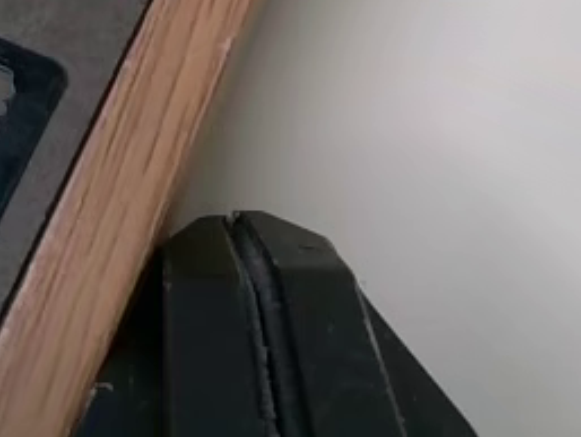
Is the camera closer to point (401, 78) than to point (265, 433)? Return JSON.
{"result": false}
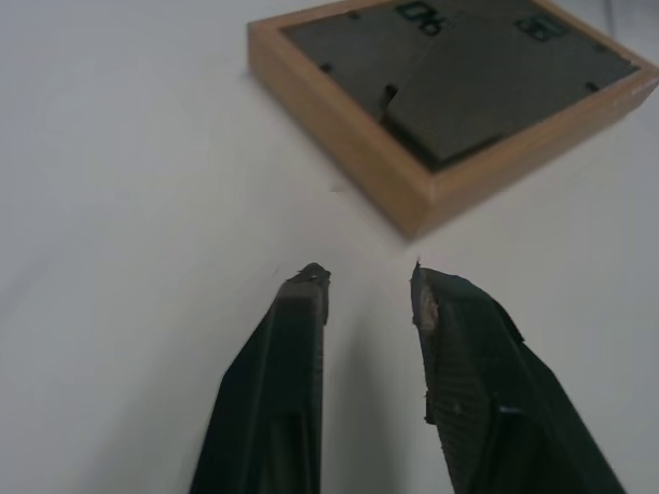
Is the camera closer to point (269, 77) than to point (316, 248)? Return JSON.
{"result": false}
